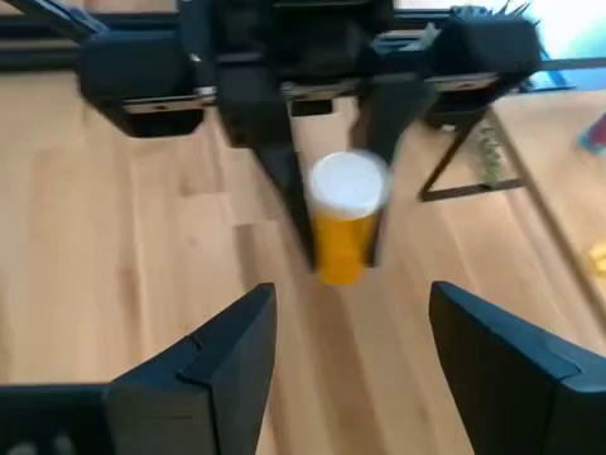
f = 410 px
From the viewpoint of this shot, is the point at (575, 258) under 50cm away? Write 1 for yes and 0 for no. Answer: 1
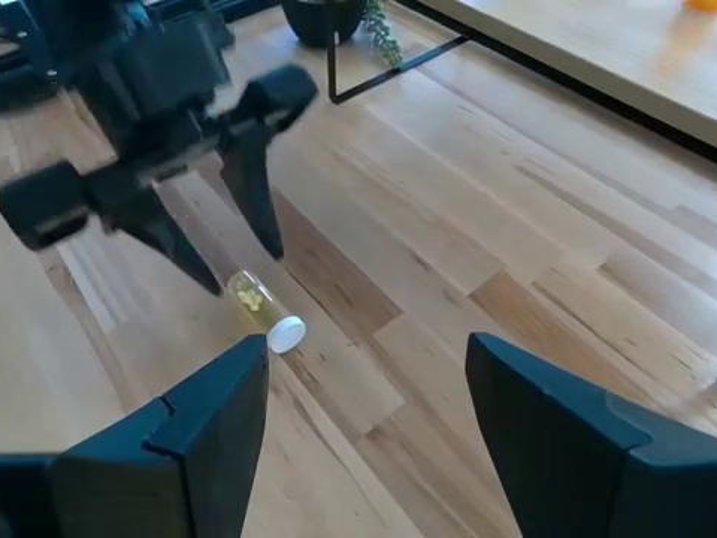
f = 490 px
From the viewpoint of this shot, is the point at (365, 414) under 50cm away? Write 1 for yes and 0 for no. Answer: 1
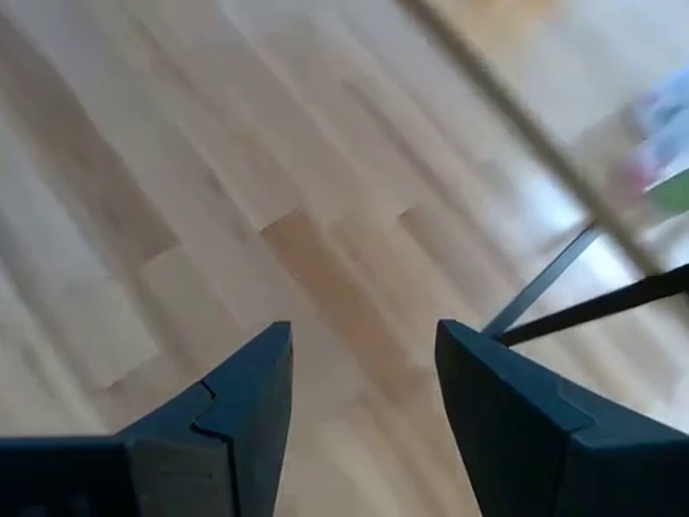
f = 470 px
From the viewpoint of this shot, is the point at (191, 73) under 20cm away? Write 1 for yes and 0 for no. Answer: 0
